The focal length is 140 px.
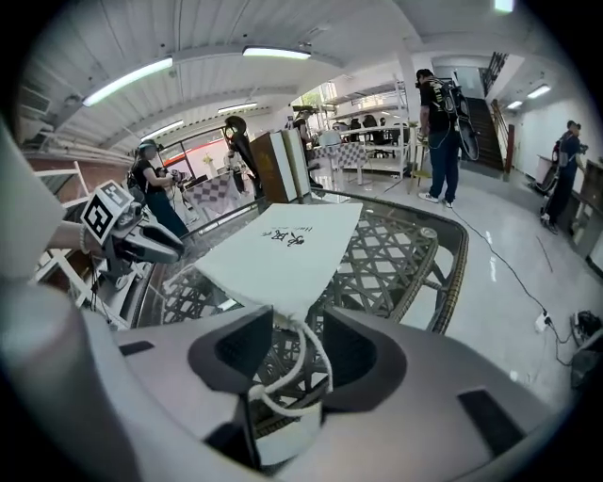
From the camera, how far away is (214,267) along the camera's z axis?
0.245 metres

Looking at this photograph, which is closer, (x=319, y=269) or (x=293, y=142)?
(x=319, y=269)

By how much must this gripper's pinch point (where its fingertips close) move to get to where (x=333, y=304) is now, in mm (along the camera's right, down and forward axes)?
(50, 31, 58)

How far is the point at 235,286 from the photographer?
0.202 metres

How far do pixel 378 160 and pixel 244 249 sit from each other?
13.233 feet

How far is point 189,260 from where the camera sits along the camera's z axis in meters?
0.324

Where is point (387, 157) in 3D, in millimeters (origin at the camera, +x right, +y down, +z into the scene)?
(2384, -2141, 3156)

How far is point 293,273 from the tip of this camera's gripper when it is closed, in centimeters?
9.5

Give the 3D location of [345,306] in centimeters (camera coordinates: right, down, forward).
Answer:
(5.6, 8.4, 15.8)

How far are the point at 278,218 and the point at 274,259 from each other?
14.0cm

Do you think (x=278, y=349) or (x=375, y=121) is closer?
(x=278, y=349)

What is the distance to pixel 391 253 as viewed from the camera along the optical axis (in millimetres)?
204

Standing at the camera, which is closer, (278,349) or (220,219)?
(278,349)

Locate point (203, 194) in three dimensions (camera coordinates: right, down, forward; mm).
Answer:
(-1064, -482, 1386)

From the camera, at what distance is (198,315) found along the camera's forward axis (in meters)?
0.182

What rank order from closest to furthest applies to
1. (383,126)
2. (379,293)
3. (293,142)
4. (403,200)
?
(379,293) < (293,142) < (403,200) < (383,126)

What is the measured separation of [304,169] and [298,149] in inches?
2.80

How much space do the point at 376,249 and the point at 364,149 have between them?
264.7cm

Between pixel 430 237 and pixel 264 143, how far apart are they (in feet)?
1.555

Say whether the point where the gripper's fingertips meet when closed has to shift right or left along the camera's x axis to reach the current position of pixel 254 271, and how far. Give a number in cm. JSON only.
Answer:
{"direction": "left", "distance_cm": 6.4}

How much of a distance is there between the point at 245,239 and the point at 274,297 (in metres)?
0.171

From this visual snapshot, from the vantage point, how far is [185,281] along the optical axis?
0.838 ft

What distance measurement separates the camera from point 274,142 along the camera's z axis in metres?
0.353

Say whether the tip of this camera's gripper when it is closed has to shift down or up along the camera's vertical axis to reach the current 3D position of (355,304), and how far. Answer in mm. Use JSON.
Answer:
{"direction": "down", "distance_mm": 29}

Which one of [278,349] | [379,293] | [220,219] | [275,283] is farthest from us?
[220,219]

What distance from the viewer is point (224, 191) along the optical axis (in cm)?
152.0

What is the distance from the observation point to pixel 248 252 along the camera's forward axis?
26.4cm
